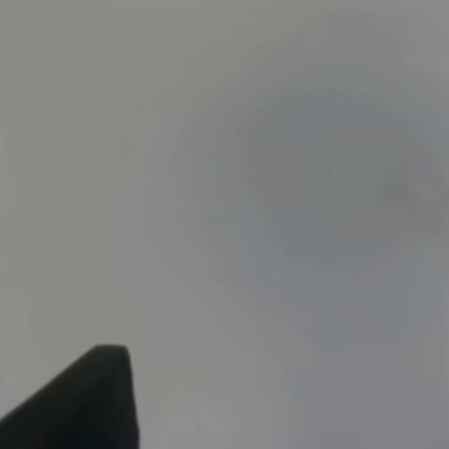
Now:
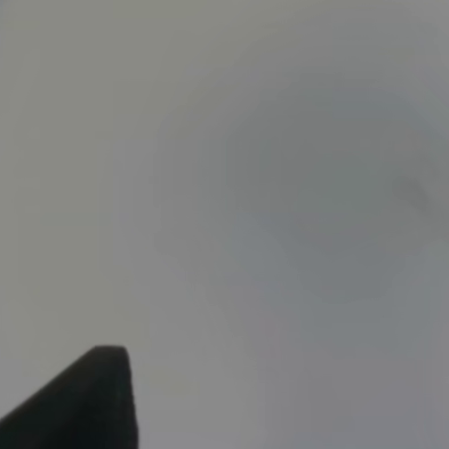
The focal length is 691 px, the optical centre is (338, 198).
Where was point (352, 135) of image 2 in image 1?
[334, 148]
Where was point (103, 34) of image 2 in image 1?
[79, 73]
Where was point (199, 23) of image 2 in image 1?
[172, 51]
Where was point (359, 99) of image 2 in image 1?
[338, 111]
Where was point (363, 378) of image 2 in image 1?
[368, 393]
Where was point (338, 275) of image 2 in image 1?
[334, 292]
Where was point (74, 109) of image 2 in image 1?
[58, 151]
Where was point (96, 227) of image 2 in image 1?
[91, 269]
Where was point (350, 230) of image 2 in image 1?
[341, 244]
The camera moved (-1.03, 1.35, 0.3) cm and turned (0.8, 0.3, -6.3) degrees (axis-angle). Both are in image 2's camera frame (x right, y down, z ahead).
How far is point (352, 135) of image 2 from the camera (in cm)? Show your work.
Match in image 1: (334, 148)
Lens distortion: small
Corrected for the turn = (334, 148) rotated by (-0.8, -0.3, 6.3) degrees = (335, 157)
Parallax in y = 157 - 135 = 22 px
Pixels from centre = 157 - 198 = -41 px
Depth = (focal length × move down - pixels from centre × move ahead) / parallax = (691 × 1.35 - (-41) × 0.3) / 22 = (932.85 - (-12.3)) / 22 = 945.15 / 22 = 43.0 cm
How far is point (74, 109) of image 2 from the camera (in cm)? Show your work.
Match in image 1: (58, 151)
Lens distortion: small
Corrected for the turn = (58, 151) rotated by (-0.8, -0.3, 6.3) degrees = (60, 130)
Parallax in y = 130 - 109 = 21 px
Pixels from centre = 130 - 198 = -68 px
Depth = (focal length × move down - pixels from centre × move ahead) / parallax = (691 × 1.35 - (-68) × 0.3) / 21 = (932.85 - (-20.4)) / 21 = 953.25 / 21 = 45.4 cm
